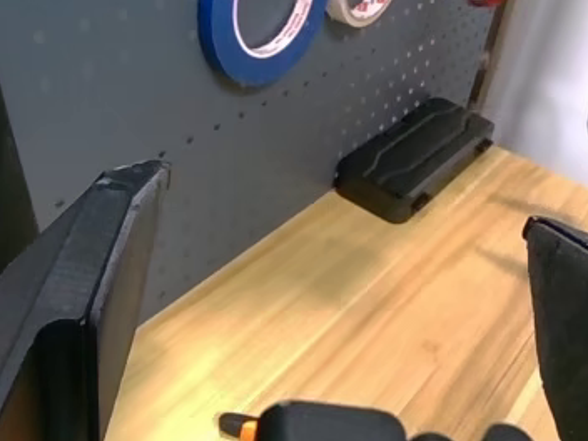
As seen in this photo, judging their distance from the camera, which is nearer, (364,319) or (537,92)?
(364,319)

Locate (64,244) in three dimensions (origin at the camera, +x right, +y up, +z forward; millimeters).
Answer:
(-32, -3, 93)

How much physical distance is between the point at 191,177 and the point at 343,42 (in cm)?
17.5

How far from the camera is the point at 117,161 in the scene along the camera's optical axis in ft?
1.220

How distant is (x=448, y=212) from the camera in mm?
639

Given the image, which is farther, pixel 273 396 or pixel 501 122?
pixel 501 122

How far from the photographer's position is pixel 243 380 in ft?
1.520

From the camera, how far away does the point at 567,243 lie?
0.111 m

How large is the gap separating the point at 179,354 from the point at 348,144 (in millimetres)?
252

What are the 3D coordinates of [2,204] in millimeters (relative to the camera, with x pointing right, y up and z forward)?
(-84, 5, 192)

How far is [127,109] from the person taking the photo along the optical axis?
1.183 ft

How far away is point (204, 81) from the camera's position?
1.318 ft

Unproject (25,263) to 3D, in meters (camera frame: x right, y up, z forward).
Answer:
(-0.036, -0.006, 0.090)

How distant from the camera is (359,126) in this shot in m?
0.613

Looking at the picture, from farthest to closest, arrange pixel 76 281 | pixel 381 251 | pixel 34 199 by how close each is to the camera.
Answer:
pixel 381 251 → pixel 34 199 → pixel 76 281

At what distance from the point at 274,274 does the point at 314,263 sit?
38mm

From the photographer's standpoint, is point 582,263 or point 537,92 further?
point 537,92

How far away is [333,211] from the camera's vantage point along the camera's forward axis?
24.41 inches

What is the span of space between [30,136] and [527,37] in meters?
0.877

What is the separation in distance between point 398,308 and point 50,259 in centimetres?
45.7

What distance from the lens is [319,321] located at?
0.510 m

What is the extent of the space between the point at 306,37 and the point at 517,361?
0.283 metres

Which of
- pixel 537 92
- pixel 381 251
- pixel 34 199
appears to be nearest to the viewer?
pixel 34 199
